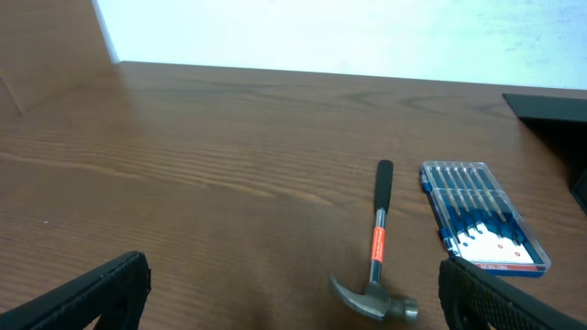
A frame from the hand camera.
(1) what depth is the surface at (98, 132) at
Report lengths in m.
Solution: That's 0.436 m.
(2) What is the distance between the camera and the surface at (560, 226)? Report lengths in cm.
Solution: Roughly 27.5 cm from the viewpoint.
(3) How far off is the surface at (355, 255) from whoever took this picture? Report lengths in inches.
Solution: Looks like 10.2 in.
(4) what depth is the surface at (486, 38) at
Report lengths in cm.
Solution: 48.6 cm from the camera.
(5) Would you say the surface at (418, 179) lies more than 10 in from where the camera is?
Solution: Yes
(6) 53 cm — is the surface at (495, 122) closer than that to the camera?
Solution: Yes
